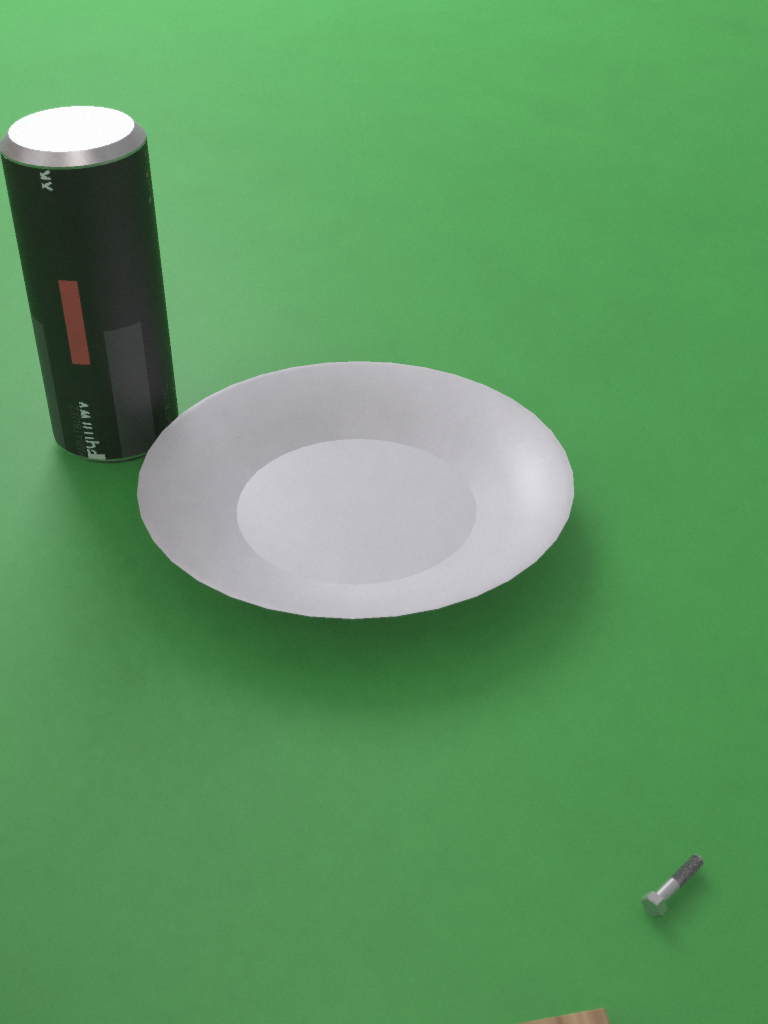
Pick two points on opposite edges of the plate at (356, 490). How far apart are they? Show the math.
Real span ≈ 16.4 cm
Edges: (137, 490), (573, 490)
Apparent span = 573 - 137 = 436 px
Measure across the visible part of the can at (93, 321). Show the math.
Real span ≈ 13.9 cm
Edges: (69, 107), (110, 463)
Apparent span = √((110 - 69)² + (463 - 107)²) = 358 px
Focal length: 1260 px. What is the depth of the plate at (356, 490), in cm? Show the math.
Distance = focal length × real span / apparent span = 1260 × 16.4 / 436 = 47.4 cm
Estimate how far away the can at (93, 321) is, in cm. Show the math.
Distance = focal length × real span / apparent span = 1260 × 13.9 / 358 = 48.9 cm
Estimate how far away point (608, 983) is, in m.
0.336
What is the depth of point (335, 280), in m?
0.656
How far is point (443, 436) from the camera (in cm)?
52.7
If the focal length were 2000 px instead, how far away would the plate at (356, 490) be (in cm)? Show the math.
Distance = focal length × real span / apparent span = 2000 × 16.4 / 436 = 75.2 cm
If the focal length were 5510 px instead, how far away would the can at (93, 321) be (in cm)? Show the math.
Distance = focal length × real span / apparent span = 5510 × 13.9 / 358 = 213.9 cm
